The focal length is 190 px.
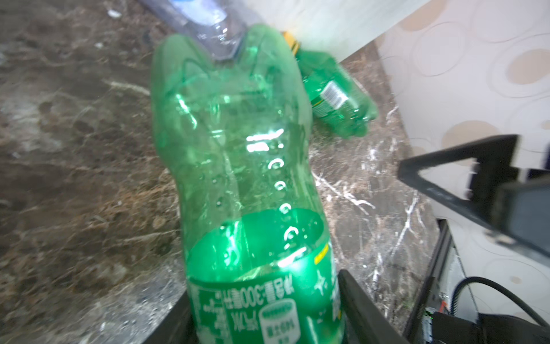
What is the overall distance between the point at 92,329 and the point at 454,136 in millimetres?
693

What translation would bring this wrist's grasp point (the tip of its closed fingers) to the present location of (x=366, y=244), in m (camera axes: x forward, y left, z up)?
(0.200, -0.144, -0.053)

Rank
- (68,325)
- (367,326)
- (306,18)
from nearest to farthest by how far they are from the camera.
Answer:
(367,326), (68,325), (306,18)

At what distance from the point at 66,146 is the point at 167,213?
7.3cm

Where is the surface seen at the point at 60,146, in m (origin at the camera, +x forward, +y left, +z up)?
(0.122, 0.135, 0.015)

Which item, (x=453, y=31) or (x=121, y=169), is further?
(x=453, y=31)

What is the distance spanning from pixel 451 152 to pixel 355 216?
0.169 metres

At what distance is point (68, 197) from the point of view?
0.392 feet

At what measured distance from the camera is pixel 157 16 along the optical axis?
0.174m

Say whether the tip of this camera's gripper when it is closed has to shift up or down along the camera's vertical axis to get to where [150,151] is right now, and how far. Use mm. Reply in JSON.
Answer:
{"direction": "up", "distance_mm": 66}

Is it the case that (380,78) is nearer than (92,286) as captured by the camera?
No

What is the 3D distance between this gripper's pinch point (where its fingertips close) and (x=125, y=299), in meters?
0.105

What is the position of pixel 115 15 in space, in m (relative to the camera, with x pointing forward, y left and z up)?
(0.154, 0.127, 0.117)

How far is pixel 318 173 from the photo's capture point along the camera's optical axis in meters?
0.260

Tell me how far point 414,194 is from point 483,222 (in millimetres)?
334

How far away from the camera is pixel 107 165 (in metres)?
0.134

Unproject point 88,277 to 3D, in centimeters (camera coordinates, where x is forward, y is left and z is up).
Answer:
(11.8, 11.4, -6.1)

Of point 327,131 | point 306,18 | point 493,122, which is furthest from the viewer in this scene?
point 493,122

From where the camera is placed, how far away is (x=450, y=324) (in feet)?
1.026

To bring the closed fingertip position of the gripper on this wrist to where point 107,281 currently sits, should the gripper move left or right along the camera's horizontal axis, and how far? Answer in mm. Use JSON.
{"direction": "left", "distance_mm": 105}

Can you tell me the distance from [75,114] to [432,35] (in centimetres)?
66.8

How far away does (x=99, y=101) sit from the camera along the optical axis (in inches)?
5.43

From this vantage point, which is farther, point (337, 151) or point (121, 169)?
point (337, 151)

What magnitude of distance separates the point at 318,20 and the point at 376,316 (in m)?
0.235

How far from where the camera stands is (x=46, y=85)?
0.124 metres

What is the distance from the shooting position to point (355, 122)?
0.845 ft

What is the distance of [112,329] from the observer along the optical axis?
0.120 meters
